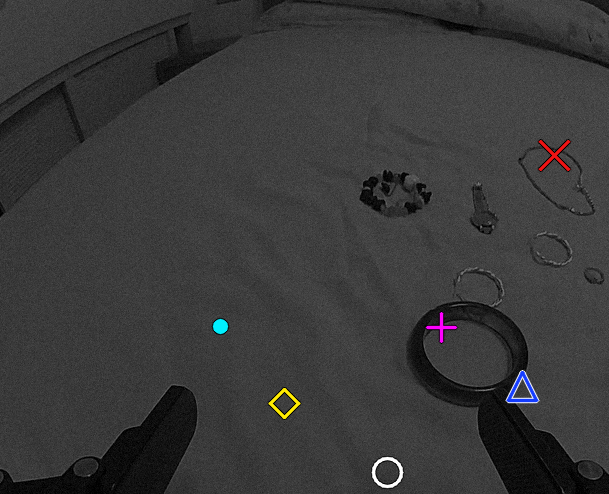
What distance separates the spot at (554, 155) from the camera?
Approximately 39.1 cm.

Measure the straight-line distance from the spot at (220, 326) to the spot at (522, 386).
Approximately 20.5 cm.

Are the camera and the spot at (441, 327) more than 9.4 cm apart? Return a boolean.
True

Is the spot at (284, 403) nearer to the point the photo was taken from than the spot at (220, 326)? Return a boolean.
True

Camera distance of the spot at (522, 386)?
Approximately 18.5 cm.

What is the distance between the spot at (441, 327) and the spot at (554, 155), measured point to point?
Approximately 33.4 cm.

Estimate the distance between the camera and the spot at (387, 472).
Approximately 16.3 cm.

